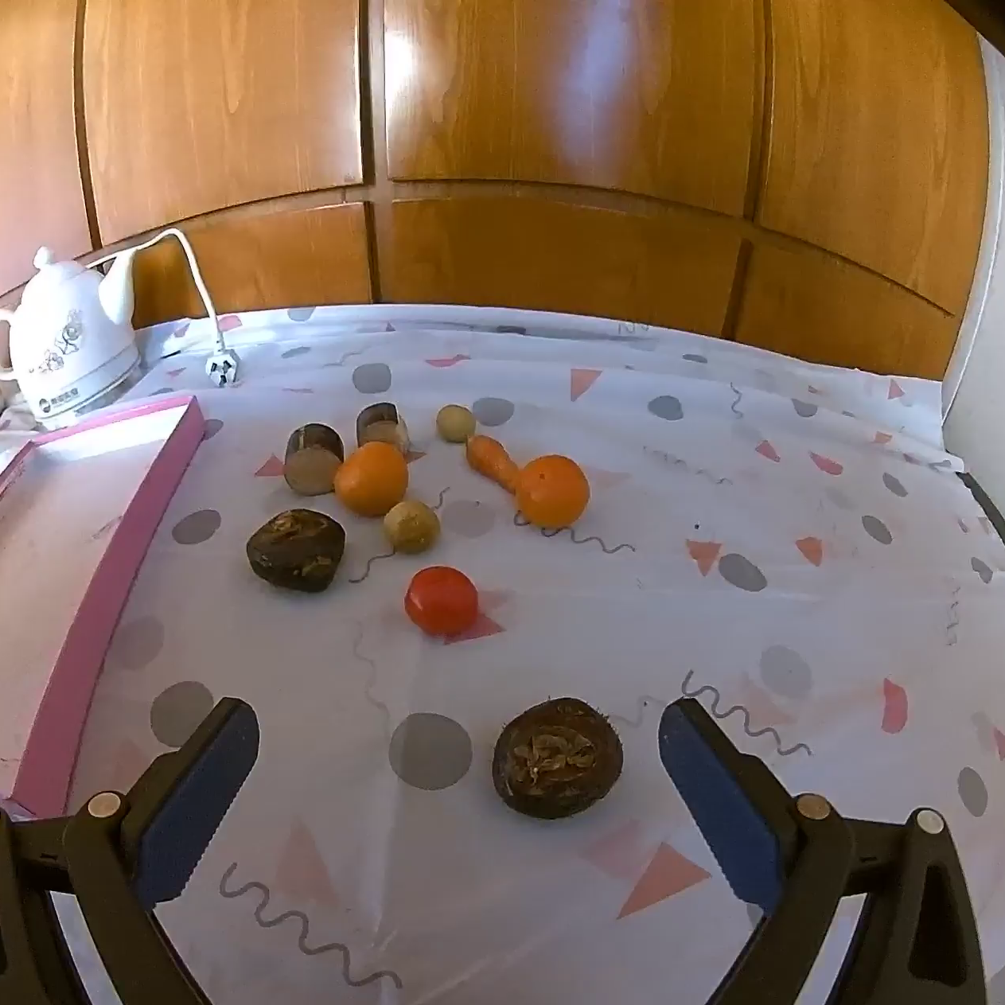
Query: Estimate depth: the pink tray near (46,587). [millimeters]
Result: 213 millimeters
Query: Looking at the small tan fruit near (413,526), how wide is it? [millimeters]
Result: 27 millimeters
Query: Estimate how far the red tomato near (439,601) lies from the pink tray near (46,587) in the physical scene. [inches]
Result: 9.3 inches
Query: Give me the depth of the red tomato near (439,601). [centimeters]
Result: 19.7 centimeters
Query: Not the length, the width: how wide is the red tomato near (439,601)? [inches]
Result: 1.2 inches
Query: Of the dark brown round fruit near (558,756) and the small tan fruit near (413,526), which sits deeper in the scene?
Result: The small tan fruit
